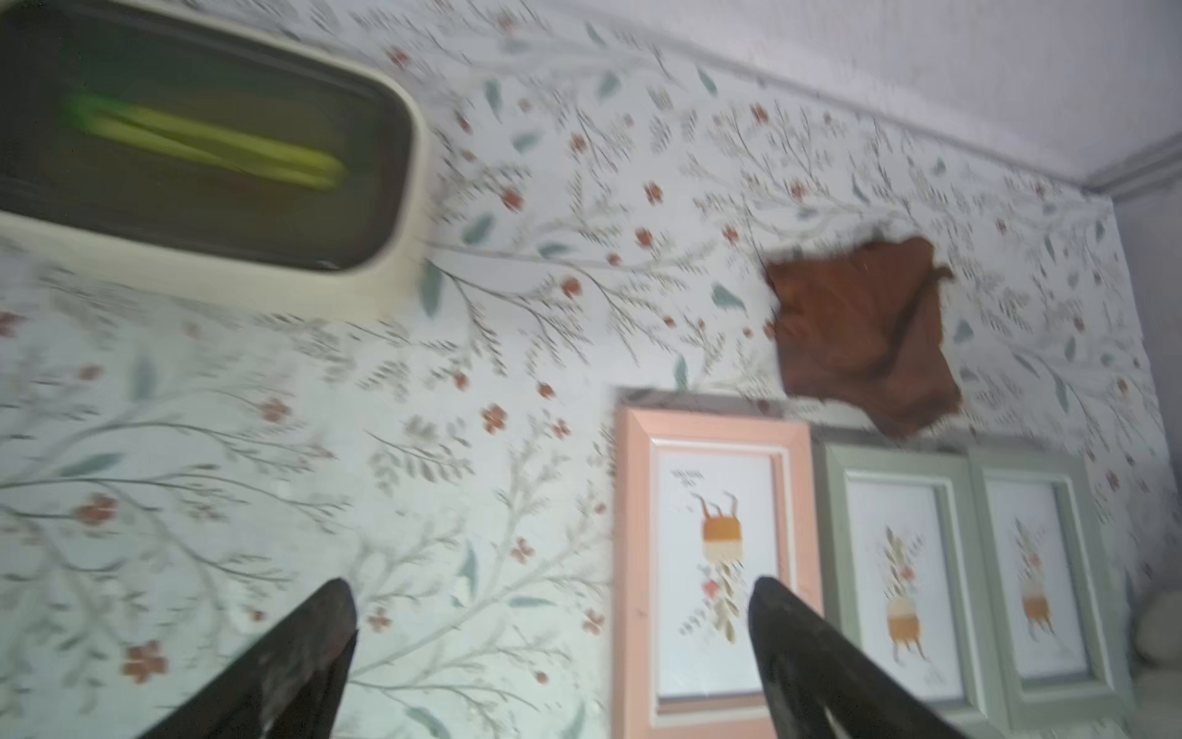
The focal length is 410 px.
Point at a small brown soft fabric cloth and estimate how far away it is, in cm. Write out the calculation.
Location: (859, 334)
Edge pixels: (856, 249), (881, 430)
Apparent size = √((881 − 856)² + (430 − 249)²) = 183 px
Real size ≈ 14.6 cm
Depth = focal length × real size / apparent size = 410 × 14.6 / 183 = 32.7 cm
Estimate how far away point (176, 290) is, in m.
0.215
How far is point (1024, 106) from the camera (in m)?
0.422
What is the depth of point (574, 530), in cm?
26.1
